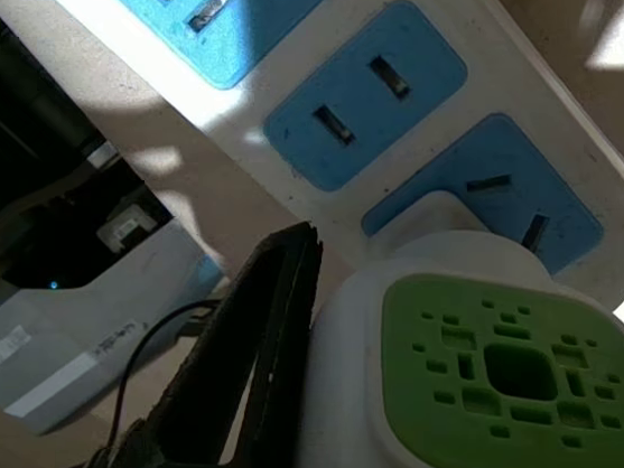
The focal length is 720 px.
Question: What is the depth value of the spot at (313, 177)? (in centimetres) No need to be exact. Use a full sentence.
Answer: Measured from the camera, the spot at (313, 177) is 14 cm away.

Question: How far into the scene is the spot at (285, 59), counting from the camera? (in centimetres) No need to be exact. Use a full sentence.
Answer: In this image, the depth of the spot at (285, 59) is roughly 13 cm.

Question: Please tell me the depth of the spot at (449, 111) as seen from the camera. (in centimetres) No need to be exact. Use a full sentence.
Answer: Seen from the camera, the spot at (449, 111) lies at a depth of 13 cm.

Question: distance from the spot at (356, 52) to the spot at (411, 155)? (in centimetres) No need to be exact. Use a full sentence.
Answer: The segment joining the spot at (356, 52) and the spot at (411, 155) has a length of 2 cm.

